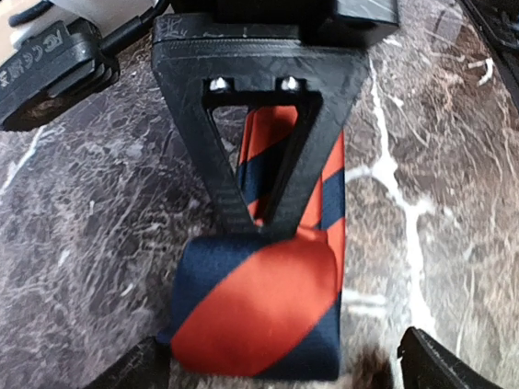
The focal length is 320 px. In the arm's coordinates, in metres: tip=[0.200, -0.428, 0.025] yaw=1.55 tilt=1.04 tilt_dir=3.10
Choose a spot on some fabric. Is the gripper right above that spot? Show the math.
Fabric: pixel (256, 302)
Where the gripper would land: (285, 353)
Offset right in the picture ≈ -0.008 m
Offset up in the picture ≈ 0.009 m
Picture right, in the arm's axes = (cos(yaw), sin(yaw)) = (cos(1.55), sin(1.55)) = (0.021, 1.000)
Picture up, in the arm's axes = (-sin(yaw), cos(yaw)) = (-1.000, 0.021)
Move = offset right × picture right + offset up × picture up = -0.008 × (0.021, 1.000) + 0.009 × (-1.000, 0.021) = (-0.009, -0.008) m
Goal = tip + move = (0.200, -0.428) + (-0.009, -0.008) = (0.191, -0.436) m
Distance to move = √((-0.009)² + (-0.008)²) = 0.012 m
Lined up (within 0.02 m)? 0.012 < 0.02, so yes
